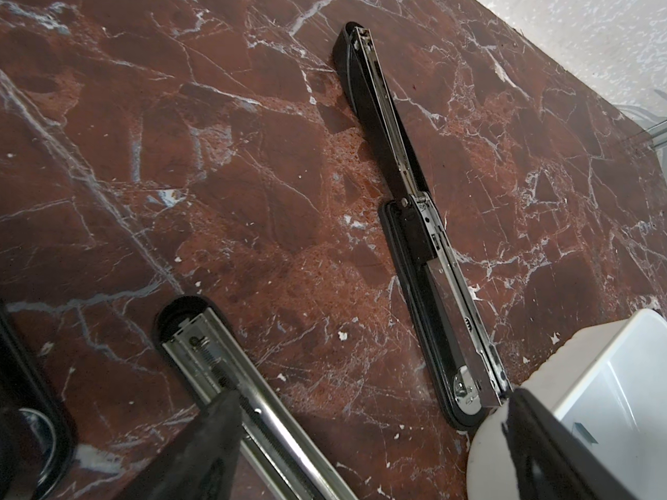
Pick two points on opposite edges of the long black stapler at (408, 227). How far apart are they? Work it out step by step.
Physical size ≈ 28.3 cm
Endpoints: (335, 44), (484, 417)
Size in the image = sqrt((484 - 335)^2 + (417 - 44)^2) = 402 px
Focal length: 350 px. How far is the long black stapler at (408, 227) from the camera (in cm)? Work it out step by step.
Distance from the camera = focal length * physical size / size in the image = 350 * 28.3 / 402 = 24.6 cm
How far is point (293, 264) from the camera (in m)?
0.215
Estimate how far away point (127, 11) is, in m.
0.211
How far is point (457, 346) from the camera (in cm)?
24.9
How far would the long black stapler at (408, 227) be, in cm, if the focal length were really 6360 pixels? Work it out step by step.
Distance from the camera = focal length * physical size / size in the image = 6360 * 28.3 / 402 = 447.7 cm
